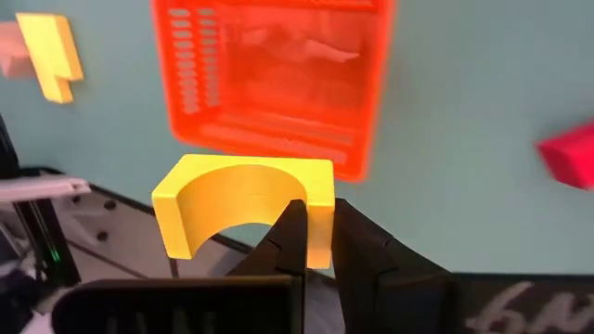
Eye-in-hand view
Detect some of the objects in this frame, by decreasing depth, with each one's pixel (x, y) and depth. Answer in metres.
1. yellow block: [48, 39]; 0.312 m
2. orange plastic basket: [278, 78]; 0.243 m
3. red block: [569, 157]; 0.177 m
4. yellow block: [201, 197]; 0.112 m

